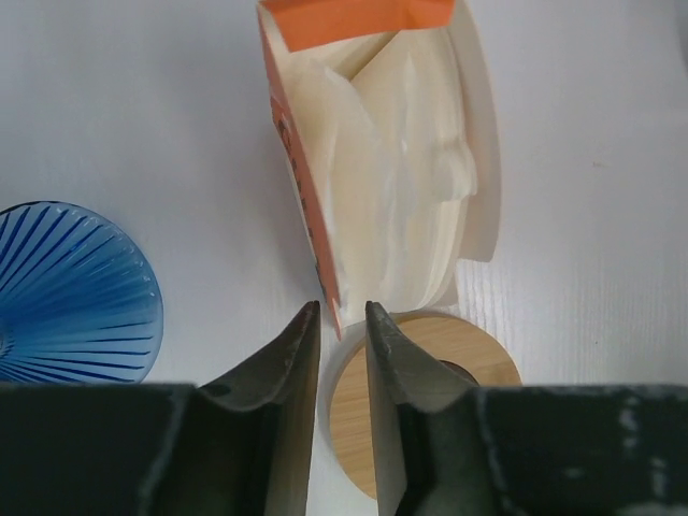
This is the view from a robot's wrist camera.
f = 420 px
Estimate, in the real 3D scene, the distance from the surface at (x=106, y=371) to the surface at (x=287, y=400). Reply in plain English.
Answer:
They're about 20 cm apart.
Estimate, in the real 3D scene, the distance from the surface at (x=127, y=326) to the surface at (x=390, y=372). Reply in plain English.
Answer:
They're about 19 cm apart.
Estimate, in the real 3D scene, the distance from the surface at (x=640, y=88) to the surface at (x=145, y=183). Reply in plain English.
Answer:
They're about 30 cm apart.
the depth at the surface at (x=106, y=371)? Reply in plain English.
Answer:
Close to 22 cm.
Report the depth value at the surface at (x=640, y=88). Reply in plain English.
Answer:
That's 26 cm.
